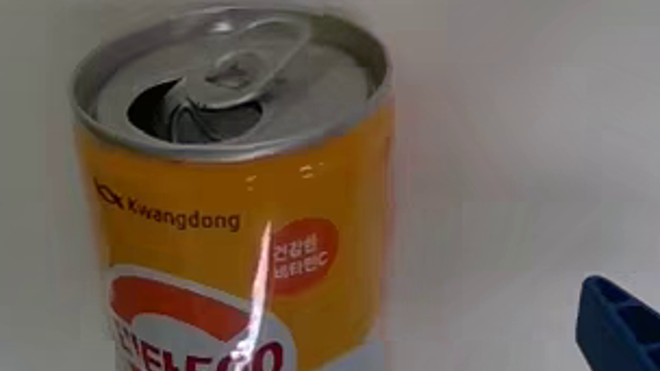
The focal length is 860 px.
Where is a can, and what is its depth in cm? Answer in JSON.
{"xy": [239, 205], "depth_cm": 12.1}
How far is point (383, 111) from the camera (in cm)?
13.1
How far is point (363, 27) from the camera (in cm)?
15.1
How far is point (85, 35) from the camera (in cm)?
17.6
